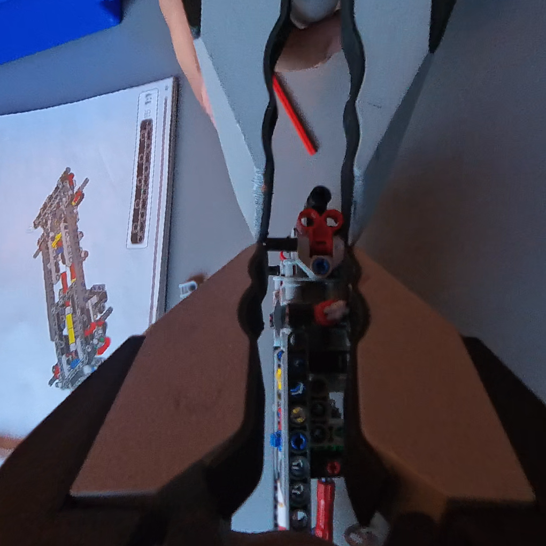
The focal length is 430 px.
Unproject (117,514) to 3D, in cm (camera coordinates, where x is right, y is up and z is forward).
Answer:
(-2.2, -3.5, 6.2)

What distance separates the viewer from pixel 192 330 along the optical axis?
9.6 centimetres

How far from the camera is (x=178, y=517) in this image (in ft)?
0.198

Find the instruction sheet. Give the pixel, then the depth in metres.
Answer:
[103,166], 0.321 metres

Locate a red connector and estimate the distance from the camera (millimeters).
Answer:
(318, 227), 143 millimeters

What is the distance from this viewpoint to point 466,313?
8.03 inches

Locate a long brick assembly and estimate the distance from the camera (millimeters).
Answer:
[311,399], 134 millimeters

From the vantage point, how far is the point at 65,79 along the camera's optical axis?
0.357 metres

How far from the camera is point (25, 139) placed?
0.361 m

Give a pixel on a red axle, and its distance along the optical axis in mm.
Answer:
(294, 116), 260 mm

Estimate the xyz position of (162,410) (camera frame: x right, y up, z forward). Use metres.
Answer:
(-0.019, -0.025, 0.078)

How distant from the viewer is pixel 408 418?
0.237 feet

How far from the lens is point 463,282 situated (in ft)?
0.678

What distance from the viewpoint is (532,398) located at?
74 mm
